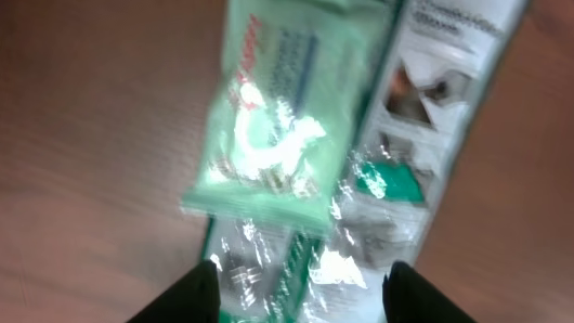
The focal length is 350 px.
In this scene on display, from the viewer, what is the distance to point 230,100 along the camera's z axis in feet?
0.561

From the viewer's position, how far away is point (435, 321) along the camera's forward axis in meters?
0.062

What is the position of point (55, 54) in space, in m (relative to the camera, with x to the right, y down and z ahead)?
(-0.125, -0.058, 0.193)

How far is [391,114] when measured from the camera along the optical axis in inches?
7.47

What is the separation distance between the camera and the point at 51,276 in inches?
9.35

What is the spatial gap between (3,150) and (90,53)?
79 millimetres

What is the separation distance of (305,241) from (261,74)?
105 mm

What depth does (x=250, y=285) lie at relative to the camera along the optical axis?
227 mm

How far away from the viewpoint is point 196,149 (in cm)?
21.2

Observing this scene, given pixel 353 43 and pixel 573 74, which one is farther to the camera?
pixel 573 74

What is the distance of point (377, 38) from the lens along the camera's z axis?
16.8cm

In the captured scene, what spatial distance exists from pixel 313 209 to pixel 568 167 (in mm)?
174

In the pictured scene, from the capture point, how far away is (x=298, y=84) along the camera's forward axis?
16.6cm

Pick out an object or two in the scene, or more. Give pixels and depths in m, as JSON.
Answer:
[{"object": "wipes pack", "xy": [275, 102], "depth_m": 0.169}]

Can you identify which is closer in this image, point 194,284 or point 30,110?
point 194,284

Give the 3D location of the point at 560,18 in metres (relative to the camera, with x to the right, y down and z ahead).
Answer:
(0.157, -0.082, 0.192)

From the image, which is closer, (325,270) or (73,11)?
(73,11)

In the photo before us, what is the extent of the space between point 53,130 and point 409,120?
0.203 meters
